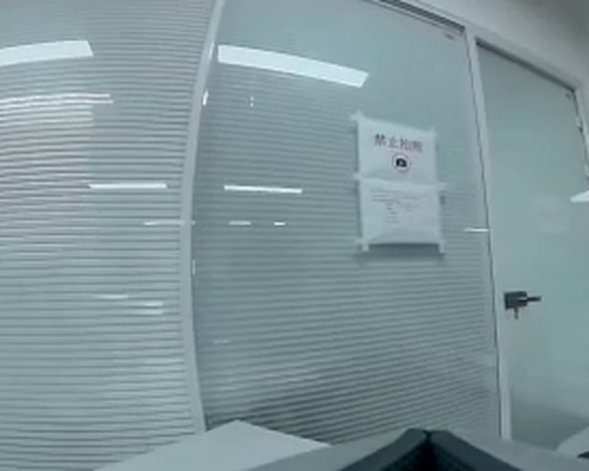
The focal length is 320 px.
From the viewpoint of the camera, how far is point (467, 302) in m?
1.10

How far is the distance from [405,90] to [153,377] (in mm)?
1328

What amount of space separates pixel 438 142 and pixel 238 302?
3.132ft

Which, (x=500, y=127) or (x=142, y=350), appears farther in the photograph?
(x=500, y=127)

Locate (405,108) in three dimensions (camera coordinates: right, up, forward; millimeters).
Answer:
(408, 520, 1214)

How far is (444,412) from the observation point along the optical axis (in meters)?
1.01

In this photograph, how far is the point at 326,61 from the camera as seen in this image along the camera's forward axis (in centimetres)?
119.8

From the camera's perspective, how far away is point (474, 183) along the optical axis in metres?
1.21

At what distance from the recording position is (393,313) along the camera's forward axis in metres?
1.06

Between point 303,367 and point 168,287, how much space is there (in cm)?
45.7

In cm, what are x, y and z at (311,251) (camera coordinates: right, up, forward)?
(5.3, -5.0, 105.9)

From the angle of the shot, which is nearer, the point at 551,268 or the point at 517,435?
the point at 517,435

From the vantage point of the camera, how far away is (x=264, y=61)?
1.16m

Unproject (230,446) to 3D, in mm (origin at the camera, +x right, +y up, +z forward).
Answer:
(-174, -456, 676)

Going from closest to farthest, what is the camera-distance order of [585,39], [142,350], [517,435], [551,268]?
[142,350]
[517,435]
[551,268]
[585,39]

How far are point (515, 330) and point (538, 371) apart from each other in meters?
0.28

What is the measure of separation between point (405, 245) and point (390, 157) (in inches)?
13.03

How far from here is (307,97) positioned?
3.790 ft

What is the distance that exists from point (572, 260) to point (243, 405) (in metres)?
1.69

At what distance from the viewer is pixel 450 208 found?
3.820 ft

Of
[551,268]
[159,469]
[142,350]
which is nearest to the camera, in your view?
[159,469]

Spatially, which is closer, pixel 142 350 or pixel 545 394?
pixel 142 350

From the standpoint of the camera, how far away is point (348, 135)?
1.15 m
